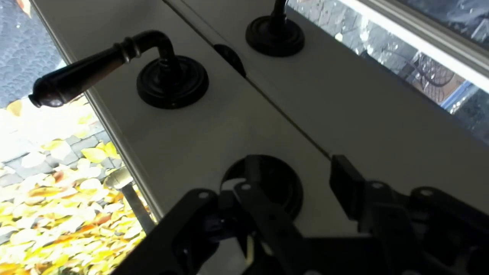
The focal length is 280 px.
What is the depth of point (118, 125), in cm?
26.1
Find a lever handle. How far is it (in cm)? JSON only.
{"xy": [58, 87], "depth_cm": 18.9}
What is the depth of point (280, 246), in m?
0.082
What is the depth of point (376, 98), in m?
0.287
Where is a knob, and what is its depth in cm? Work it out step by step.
Pixel: (276, 38)
Endpoints: (249, 45), (294, 22)
Span in pixels = sqrt((294 - 249)^2 + (45 - 22)^2) = 51 px
True span: about 6.3 cm
Depth = focal length * true span / span in pixels = 280 * 6.3 / 51 = 34.6 cm
